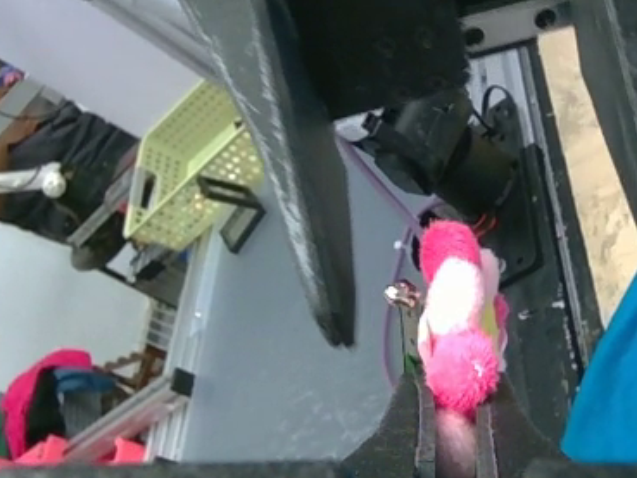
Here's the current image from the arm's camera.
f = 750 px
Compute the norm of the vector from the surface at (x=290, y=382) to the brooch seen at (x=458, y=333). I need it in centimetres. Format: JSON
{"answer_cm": 64.9}
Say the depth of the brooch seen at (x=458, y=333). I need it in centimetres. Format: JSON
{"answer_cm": 12.9}
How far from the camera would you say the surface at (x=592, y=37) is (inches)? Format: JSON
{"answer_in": 5.9}
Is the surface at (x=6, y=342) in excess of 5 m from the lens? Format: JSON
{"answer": false}
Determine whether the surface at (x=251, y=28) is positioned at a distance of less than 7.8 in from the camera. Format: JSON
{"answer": true}
